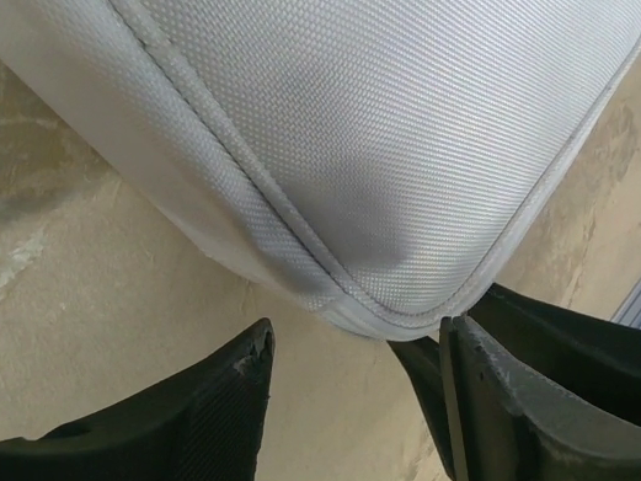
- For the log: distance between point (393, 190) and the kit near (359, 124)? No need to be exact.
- 0.02 m
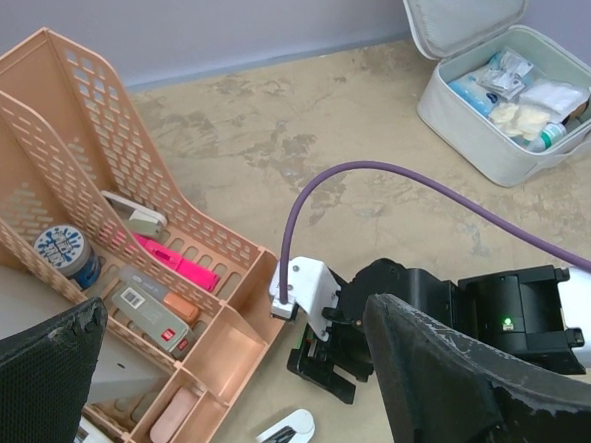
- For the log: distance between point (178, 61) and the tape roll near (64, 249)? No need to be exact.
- 0.41 m
